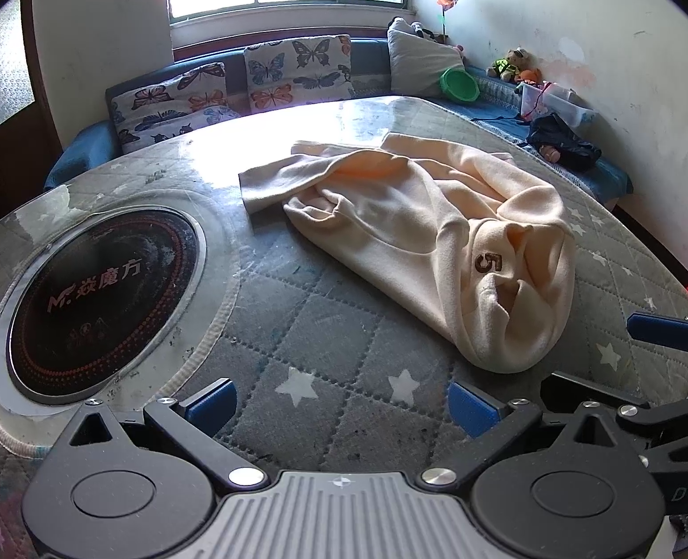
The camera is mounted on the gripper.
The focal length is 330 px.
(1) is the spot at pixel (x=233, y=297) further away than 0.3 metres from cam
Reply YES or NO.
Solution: NO
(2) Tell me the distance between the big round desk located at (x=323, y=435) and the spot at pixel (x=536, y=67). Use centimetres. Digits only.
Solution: 241.0
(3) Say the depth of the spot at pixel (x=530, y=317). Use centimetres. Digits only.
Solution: 19.0
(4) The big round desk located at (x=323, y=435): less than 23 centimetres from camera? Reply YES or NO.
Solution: YES
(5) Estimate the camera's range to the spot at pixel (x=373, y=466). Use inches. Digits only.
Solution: 5.9
